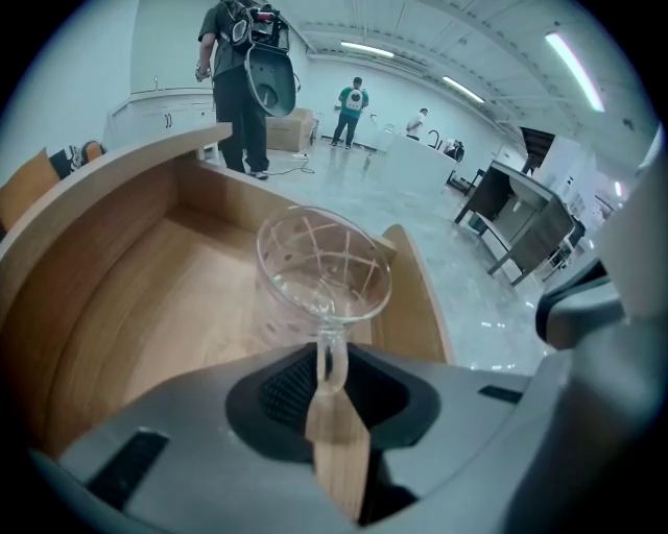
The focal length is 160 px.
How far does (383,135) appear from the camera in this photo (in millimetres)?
3651

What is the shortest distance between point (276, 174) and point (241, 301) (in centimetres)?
138.3

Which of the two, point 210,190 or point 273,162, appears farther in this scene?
point 273,162

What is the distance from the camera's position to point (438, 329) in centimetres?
10.2

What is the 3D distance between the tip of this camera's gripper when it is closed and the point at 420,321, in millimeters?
68

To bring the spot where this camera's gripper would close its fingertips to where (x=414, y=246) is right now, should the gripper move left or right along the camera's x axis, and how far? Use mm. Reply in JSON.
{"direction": "right", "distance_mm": 85}

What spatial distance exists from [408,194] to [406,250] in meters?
1.799

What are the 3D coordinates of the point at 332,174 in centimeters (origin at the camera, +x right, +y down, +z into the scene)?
(0.0, -92.1, 143.5)

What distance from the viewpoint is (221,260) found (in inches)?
5.76

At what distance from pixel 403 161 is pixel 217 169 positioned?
1.857 metres

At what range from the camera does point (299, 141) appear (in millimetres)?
1837

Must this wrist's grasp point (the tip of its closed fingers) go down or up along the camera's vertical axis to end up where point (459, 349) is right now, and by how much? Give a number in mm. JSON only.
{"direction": "down", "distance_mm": 281}

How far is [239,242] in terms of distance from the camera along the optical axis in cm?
16.8

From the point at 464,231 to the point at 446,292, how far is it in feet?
3.830

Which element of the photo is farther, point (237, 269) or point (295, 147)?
point (295, 147)

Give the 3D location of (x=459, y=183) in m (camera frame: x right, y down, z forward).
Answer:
(3.974, -2.629, 3.778)

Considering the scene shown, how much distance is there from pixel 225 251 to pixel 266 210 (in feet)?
0.212

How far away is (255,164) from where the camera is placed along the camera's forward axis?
1.089m

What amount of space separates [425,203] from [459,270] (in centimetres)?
101.4

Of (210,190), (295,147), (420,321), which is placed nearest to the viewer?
(420,321)

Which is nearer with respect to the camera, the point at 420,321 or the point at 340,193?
the point at 420,321

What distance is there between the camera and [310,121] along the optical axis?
1.979 m

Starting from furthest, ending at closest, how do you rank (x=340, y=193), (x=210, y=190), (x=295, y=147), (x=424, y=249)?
(x=295, y=147)
(x=340, y=193)
(x=424, y=249)
(x=210, y=190)

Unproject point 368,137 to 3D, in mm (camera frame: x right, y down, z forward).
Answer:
(1069, -3808, 3777)

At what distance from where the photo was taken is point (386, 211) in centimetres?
110.4

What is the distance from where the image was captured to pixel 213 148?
127.9 centimetres

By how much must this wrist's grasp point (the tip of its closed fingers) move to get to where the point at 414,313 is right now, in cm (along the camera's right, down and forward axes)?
(6.6, -1.2, 1.9)
